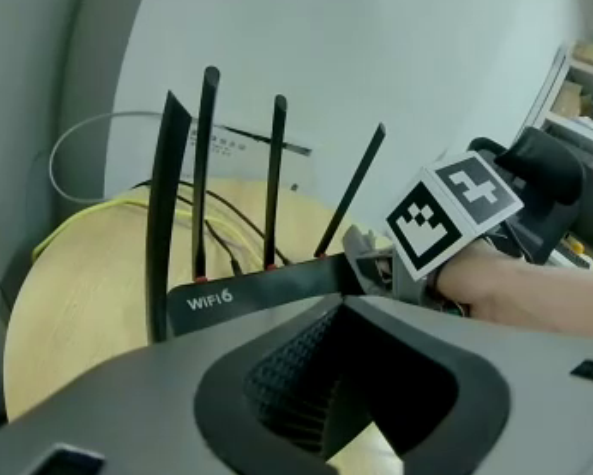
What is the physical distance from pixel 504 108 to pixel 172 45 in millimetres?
1584

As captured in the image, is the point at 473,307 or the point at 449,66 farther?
the point at 449,66

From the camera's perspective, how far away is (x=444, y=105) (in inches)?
23.99

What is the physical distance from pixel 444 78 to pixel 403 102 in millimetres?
161

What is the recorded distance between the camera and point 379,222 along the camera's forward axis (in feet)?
2.80

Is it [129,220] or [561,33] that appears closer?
[129,220]

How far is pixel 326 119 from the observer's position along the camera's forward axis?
52.2 cm

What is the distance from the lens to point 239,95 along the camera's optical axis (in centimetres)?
43.0

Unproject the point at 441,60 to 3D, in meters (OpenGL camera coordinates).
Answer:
(0.375, 0.452, -0.499)

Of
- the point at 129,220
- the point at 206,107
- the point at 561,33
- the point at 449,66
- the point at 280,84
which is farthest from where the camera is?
the point at 561,33

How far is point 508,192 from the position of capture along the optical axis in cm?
15.6

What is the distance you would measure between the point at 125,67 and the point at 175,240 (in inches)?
11.71

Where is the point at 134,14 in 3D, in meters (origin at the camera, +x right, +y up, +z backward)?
(-0.275, 0.316, -0.283)

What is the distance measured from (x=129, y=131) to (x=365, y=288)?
18.42 inches

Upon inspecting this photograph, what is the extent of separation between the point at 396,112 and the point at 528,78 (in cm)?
131.7

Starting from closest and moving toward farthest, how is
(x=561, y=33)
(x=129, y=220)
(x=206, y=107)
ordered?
(x=206, y=107) < (x=129, y=220) < (x=561, y=33)

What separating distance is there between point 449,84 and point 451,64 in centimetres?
6.4

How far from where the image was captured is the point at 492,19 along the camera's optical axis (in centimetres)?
43.8

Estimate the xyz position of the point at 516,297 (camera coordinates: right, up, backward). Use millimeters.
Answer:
(150, -53, -148)

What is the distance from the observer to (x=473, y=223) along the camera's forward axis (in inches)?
5.68

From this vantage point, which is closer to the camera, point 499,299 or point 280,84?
point 499,299

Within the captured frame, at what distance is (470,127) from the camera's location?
0.72 meters

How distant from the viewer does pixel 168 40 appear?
32.8 centimetres
